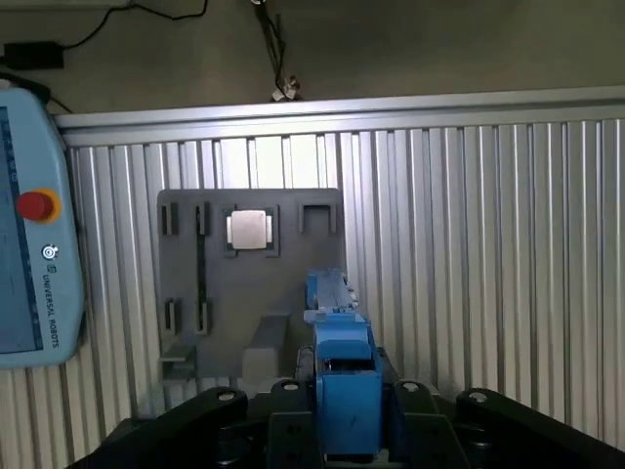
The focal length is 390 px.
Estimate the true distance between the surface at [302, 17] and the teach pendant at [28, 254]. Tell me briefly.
Approximately 110.8 centimeters.
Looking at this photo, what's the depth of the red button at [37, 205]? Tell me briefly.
38.3 centimeters, roughly.
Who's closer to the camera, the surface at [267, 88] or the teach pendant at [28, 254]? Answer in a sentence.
That would be the teach pendant at [28, 254].
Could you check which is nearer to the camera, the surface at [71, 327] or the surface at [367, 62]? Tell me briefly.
The surface at [71, 327].
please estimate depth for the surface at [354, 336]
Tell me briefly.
Maybe 12.5 centimeters.
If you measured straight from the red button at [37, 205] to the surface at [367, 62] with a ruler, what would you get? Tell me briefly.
About 108.0 centimeters, straight-line.
